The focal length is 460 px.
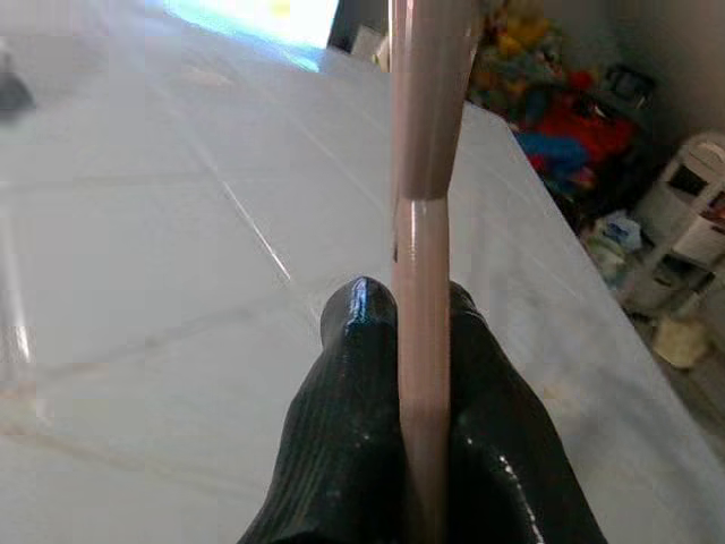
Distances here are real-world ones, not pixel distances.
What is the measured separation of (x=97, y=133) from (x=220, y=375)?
175mm

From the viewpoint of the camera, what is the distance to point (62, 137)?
0.240m

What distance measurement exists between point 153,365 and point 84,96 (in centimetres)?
21.1

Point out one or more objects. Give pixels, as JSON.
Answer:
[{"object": "thin pink plastic hanger", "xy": [425, 228]}]

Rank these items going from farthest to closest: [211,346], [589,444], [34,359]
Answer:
[589,444] → [211,346] → [34,359]

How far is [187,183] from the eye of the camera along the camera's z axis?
257 millimetres

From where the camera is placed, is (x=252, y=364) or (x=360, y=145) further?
(x=360, y=145)

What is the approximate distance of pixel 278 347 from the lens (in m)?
0.193

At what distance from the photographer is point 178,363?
167 millimetres

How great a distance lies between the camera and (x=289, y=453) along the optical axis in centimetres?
5.9

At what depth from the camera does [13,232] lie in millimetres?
180

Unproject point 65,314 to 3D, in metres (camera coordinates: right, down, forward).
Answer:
(-0.106, 0.016, 0.163)

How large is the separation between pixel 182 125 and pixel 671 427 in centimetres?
36.1

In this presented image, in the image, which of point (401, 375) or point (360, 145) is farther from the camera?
point (360, 145)

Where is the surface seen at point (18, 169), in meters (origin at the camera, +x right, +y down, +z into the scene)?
(-0.157, -0.046, 0.208)

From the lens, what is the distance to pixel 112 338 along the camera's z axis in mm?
164

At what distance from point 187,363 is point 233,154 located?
0.573 ft

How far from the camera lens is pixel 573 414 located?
0.240m
